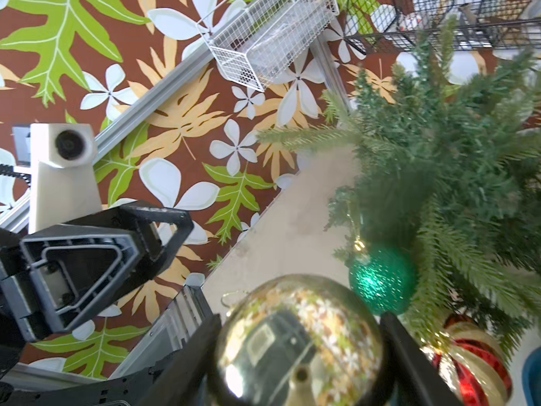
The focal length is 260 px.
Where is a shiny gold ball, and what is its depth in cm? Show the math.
Pixel: (299, 348)
Endpoints: (233, 309), (371, 388)
Size in the image = √((371 − 233)² + (388 − 309)²) = 159 px
Actual size ≈ 4.1 cm
Distance = focal length × actual size / size in the image = 260 × 4.1 / 159 = 6.7 cm
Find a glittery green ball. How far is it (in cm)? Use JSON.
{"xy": [384, 278], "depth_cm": 20.4}
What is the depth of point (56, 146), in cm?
19.5
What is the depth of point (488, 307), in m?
0.248
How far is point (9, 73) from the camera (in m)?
0.432
